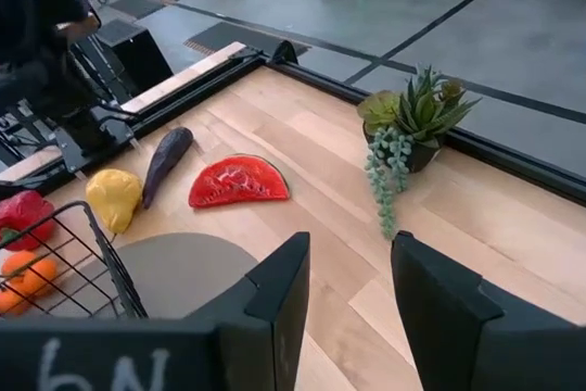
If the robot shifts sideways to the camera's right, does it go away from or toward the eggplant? away from
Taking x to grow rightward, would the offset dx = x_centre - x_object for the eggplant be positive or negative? positive
